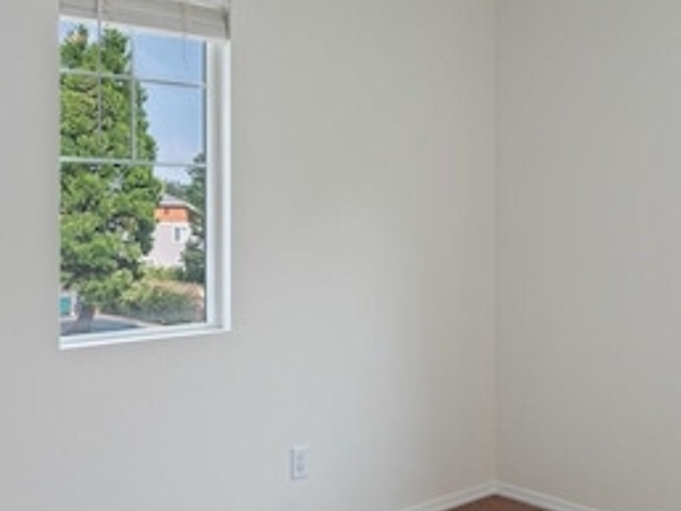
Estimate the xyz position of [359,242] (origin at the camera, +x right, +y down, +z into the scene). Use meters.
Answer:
(0.09, -0.05, 3.74)

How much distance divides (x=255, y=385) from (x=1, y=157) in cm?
116

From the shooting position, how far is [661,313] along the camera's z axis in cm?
350

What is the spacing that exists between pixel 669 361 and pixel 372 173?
4.55 ft

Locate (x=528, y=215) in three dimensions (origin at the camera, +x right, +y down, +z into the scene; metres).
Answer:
(0.84, -0.18, 4.05)

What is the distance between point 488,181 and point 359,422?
1238 mm

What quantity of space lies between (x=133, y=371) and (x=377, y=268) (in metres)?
1.08

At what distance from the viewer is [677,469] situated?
345cm

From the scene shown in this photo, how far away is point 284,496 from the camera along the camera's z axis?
140 inches

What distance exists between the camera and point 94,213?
3.15 metres

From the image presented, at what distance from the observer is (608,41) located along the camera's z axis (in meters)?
3.65

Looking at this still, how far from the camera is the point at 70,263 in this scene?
3.11m

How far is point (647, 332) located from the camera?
355 cm

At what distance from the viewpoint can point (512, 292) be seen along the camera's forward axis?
13.6ft

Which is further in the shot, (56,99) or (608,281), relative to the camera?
(608,281)

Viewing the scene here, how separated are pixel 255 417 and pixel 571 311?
4.53ft

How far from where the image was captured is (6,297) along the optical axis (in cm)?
292

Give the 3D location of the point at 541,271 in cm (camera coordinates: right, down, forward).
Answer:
(89, 7, 400)

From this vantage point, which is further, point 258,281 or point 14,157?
point 258,281

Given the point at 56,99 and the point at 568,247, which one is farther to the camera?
the point at 568,247

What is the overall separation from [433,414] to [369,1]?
175 centimetres
